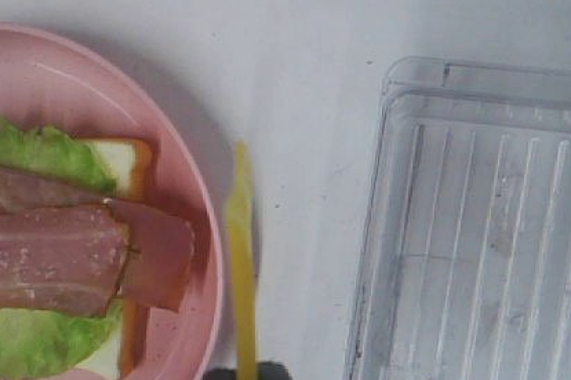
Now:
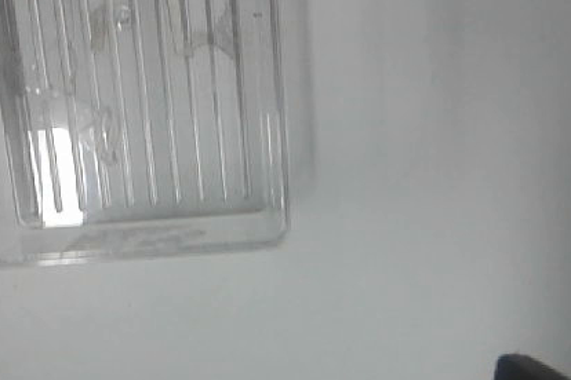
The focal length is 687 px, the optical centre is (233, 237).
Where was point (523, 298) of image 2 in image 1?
out of view
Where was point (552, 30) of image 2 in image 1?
out of view
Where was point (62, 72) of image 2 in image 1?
[433, 355]
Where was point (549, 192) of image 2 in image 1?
out of view
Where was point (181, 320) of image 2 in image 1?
out of view
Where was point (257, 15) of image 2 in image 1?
out of view
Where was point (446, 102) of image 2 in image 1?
out of view
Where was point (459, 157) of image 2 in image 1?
out of view
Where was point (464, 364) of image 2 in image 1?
out of view
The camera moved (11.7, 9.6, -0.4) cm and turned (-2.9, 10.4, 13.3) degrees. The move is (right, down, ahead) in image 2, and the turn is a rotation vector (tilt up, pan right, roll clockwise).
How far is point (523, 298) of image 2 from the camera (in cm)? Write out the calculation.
Same point in image 1: out of view, so can't triangulate
Depth ~ 33.0 cm
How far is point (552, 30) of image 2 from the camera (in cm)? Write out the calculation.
Same point in image 1: out of view, so can't triangulate
Depth ~ 30.8 cm
